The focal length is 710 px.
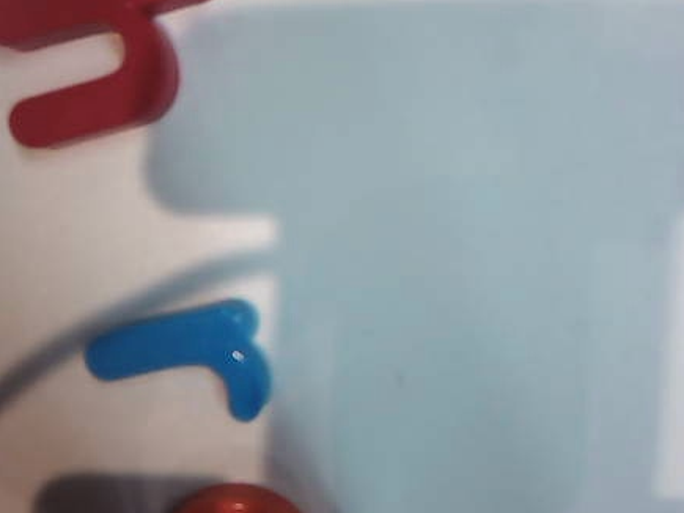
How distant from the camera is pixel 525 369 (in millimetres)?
98

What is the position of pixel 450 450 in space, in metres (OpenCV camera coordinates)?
(0.015, 0.027, 0.100)

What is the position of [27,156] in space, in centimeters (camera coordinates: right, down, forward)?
(-4.4, -1.4, 9.8)

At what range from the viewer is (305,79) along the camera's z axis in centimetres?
9.6

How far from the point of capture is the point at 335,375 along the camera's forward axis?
0.326ft

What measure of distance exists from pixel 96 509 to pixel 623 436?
0.07 m

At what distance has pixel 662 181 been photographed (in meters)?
0.10

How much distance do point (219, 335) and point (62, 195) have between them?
0.03 metres

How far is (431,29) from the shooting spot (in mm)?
94

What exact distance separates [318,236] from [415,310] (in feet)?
0.06

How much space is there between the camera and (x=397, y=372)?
0.10 metres

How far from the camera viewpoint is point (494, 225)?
9.7 cm

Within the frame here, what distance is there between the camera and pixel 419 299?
9.8cm

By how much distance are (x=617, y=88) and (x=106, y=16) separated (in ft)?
0.22

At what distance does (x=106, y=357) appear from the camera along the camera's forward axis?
0.10 meters

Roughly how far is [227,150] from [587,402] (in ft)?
0.20

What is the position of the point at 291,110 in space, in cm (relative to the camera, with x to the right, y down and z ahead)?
(-0.7, -1.9, 9.6)

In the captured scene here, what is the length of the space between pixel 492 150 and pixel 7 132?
66 millimetres
